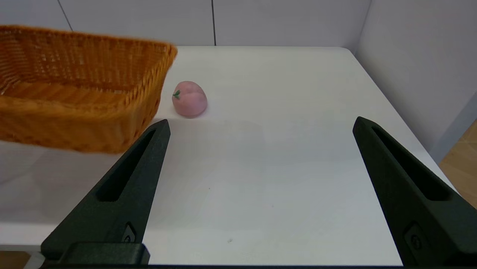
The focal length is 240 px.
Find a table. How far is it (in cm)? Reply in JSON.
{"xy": [279, 168], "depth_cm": 33.1}
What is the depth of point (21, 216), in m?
0.281
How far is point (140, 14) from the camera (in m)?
0.625
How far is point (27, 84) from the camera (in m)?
0.402
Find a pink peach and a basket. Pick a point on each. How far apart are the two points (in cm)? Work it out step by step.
Pink peach: at (188, 98), depth ≈ 40.3 cm
Basket: at (75, 75), depth ≈ 39.5 cm
Gap across the image ≈ 19.0 cm
Depth gap = 40.3 - 39.5 = 0.8 cm
Distance = sqrt(gap across the image^2 + depth gap^2) = sqrt(19.0^2 + 0.8^2) = 19.0 cm
